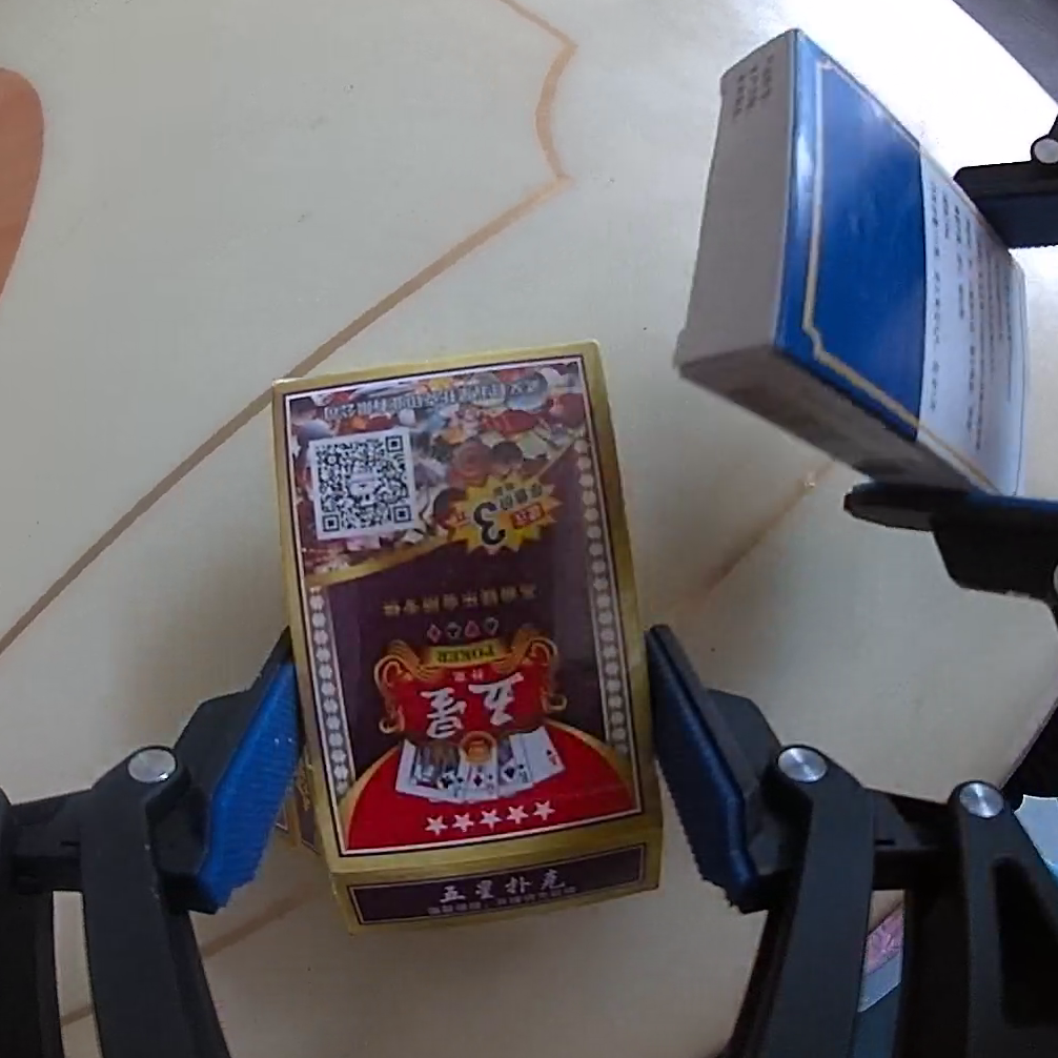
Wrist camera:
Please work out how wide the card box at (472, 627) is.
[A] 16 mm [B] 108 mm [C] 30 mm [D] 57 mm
[D]
